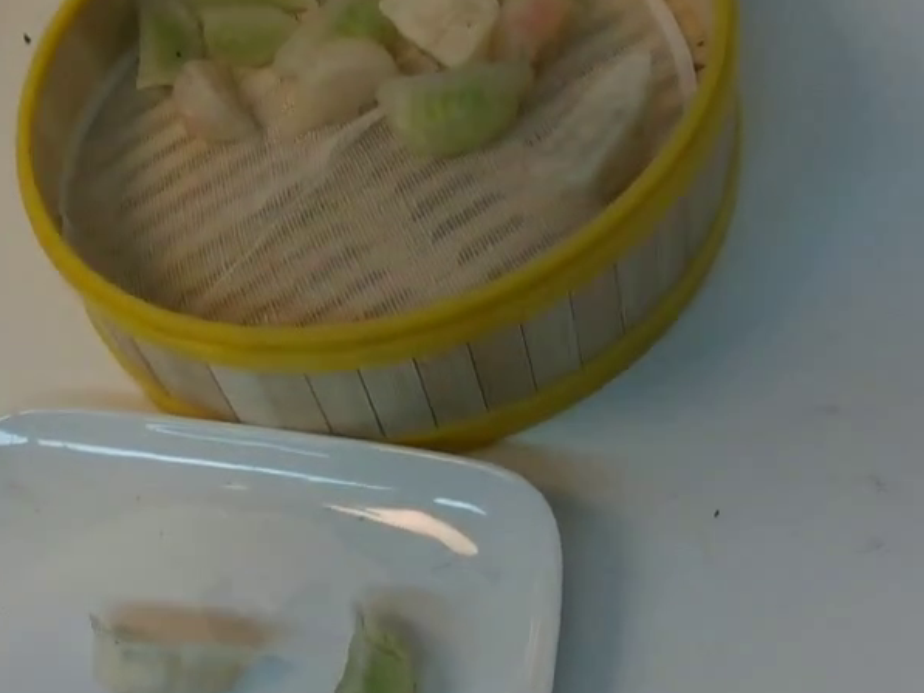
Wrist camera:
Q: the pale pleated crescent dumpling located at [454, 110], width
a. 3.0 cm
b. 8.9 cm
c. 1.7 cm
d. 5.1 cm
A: a.
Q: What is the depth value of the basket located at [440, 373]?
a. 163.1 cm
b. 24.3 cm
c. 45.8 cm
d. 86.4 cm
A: c.
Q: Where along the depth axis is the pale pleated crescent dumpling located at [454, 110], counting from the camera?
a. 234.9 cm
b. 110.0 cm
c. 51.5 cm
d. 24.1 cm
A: c.
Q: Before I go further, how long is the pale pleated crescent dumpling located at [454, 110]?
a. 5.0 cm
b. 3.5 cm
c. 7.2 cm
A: a.
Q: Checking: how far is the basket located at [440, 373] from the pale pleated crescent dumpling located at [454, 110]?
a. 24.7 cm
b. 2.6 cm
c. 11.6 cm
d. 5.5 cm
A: c.
